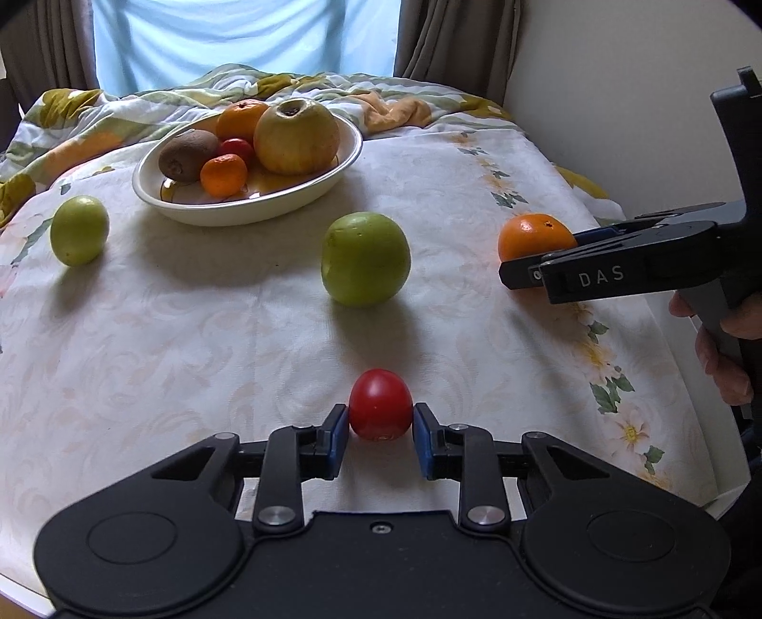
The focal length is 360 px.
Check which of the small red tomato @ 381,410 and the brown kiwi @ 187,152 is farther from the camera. The brown kiwi.
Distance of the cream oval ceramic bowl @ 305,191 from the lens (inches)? About 8.6 inches.
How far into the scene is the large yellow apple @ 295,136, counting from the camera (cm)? About 23.4 centimeters.
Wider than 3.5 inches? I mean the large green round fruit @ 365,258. No.
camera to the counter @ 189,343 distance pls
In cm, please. About 17.9 centimeters.
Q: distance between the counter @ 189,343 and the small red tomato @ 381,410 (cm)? About 11.7 centimeters.
